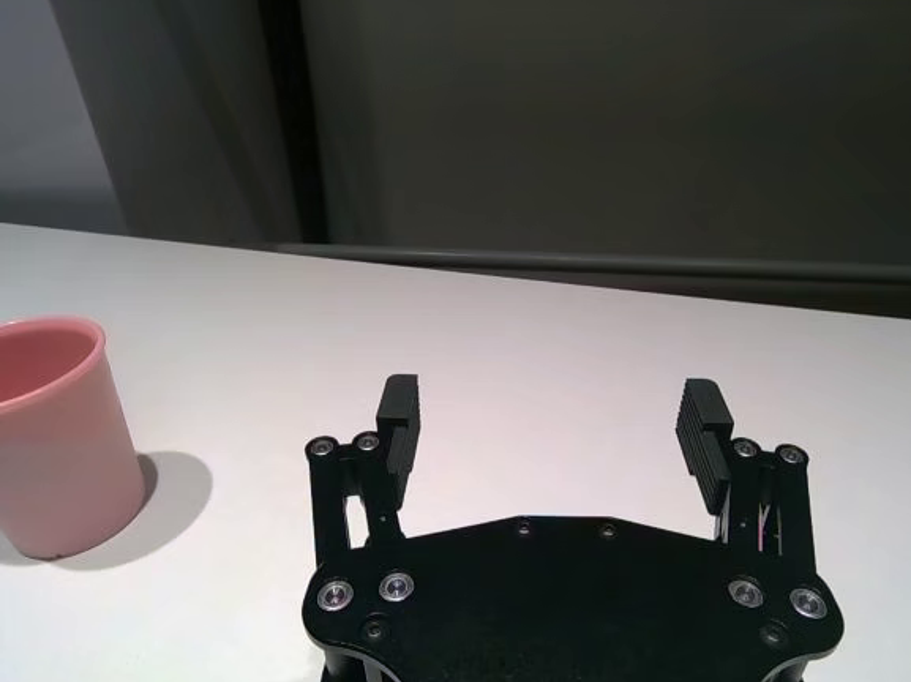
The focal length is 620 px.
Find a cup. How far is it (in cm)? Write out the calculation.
Position in the image: (71, 480)
Edge pixels: (71, 318), (71, 554)
Size in pixels = 554 - 318 = 236 px
Actual size: about 9.9 cm
Distance = focal length * actual size / size in pixels = 620 * 9.9 / 236 = 26.0 cm
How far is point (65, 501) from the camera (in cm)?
24.6
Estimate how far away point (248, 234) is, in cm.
86.3
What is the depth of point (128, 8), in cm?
60.9
